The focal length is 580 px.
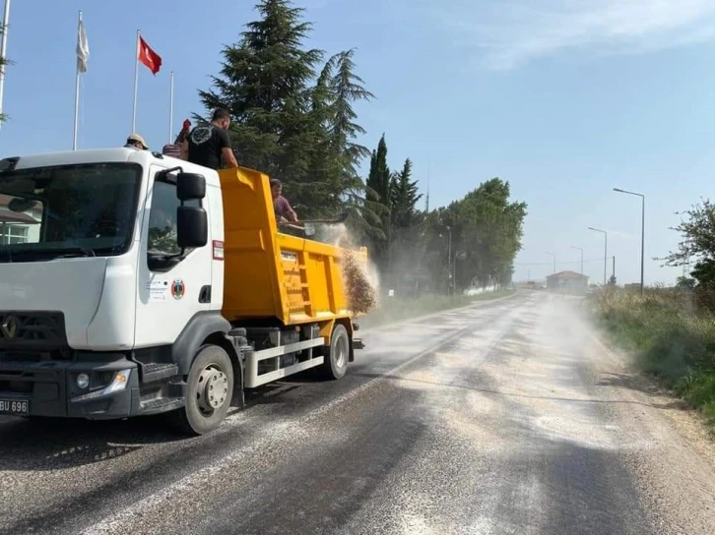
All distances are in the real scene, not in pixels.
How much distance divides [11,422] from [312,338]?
3720mm

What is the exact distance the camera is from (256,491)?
4312mm

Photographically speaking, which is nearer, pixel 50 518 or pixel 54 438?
pixel 50 518

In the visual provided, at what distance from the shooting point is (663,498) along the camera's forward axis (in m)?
4.61

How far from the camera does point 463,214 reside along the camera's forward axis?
261 feet

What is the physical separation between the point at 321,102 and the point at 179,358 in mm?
17809

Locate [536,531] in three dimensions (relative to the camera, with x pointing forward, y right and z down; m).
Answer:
(3.84, 1.18, 1.75)

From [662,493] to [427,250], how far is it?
218 ft

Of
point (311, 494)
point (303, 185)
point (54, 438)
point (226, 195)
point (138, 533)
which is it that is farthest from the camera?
point (303, 185)

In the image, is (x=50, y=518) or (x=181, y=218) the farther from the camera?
(x=181, y=218)

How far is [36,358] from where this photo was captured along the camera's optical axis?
4.71m

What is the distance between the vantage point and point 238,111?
2098 cm

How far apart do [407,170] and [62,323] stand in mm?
51577

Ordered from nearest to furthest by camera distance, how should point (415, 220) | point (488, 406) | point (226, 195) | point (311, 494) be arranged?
point (311, 494) → point (226, 195) → point (488, 406) → point (415, 220)

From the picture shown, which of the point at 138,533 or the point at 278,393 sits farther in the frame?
the point at 278,393

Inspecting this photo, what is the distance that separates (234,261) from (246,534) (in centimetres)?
353

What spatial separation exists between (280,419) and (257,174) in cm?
273

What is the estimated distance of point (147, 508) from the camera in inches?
153

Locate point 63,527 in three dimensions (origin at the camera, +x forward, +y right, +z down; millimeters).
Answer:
(3570, -1813, 1606)

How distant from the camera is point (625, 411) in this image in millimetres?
7910

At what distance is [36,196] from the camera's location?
17.0 feet

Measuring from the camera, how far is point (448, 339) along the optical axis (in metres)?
16.3

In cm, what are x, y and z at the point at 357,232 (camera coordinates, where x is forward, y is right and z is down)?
(2639, 2, -159)
